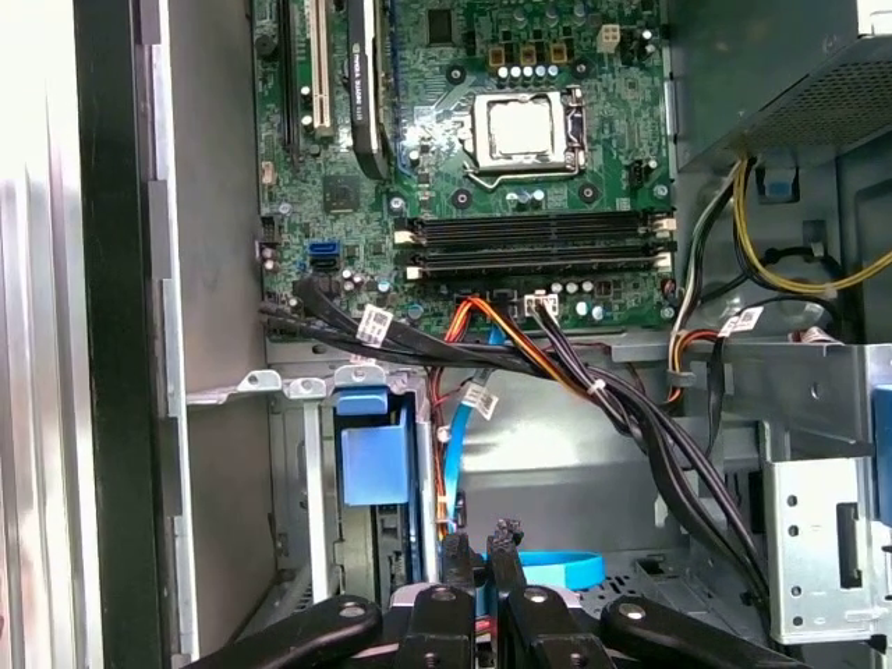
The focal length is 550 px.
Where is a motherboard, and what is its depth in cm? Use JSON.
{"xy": [456, 149], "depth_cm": 32.7}
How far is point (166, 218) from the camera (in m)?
0.175
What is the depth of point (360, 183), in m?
0.327
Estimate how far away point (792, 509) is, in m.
0.181
